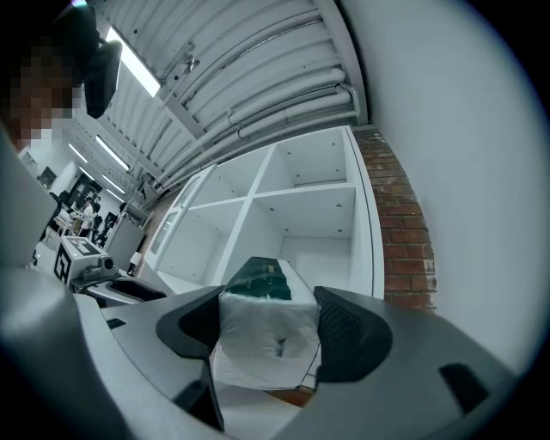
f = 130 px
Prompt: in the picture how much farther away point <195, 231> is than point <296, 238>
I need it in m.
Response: 0.105

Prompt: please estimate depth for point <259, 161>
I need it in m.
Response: 0.622

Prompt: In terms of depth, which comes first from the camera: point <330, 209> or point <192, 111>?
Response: point <330, 209>

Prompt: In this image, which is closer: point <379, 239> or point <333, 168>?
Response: point <379, 239>

